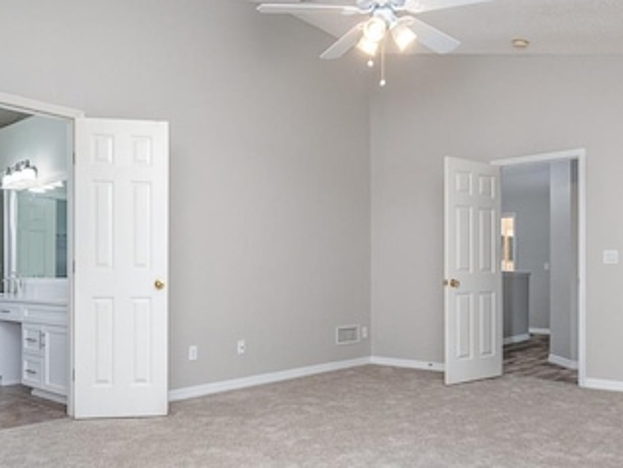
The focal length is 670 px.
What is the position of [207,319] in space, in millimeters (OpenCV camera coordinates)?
(-823, 688, 5362)

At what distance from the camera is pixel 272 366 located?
5.83 meters

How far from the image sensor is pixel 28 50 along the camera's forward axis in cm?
451

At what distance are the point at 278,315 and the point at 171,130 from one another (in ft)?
6.02

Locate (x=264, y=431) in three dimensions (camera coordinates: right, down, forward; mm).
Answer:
(-287, 1226, 4107)

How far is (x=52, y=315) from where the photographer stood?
5.27 m

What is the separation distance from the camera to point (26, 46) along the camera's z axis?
177 inches

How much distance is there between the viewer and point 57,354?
5.20m

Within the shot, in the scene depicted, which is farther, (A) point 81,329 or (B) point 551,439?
(A) point 81,329

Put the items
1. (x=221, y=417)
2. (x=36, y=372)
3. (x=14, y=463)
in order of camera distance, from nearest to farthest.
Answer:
(x=14, y=463) < (x=221, y=417) < (x=36, y=372)

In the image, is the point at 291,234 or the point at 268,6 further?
the point at 291,234

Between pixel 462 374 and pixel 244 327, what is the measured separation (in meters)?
1.94

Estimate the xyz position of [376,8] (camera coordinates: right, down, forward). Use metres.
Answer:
(0.34, -1.15, 3.45)

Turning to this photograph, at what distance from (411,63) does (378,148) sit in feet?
2.96

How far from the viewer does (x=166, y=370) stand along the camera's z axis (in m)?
4.70

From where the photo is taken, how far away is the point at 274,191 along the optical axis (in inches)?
234

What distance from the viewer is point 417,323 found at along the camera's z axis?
6571 millimetres

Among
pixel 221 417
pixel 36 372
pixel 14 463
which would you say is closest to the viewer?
pixel 14 463

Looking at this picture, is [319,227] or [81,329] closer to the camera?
[81,329]

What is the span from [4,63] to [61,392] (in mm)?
2395

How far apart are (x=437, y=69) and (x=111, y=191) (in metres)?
3.46

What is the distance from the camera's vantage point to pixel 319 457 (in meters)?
3.54

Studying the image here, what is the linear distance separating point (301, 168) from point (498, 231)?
1.94 m
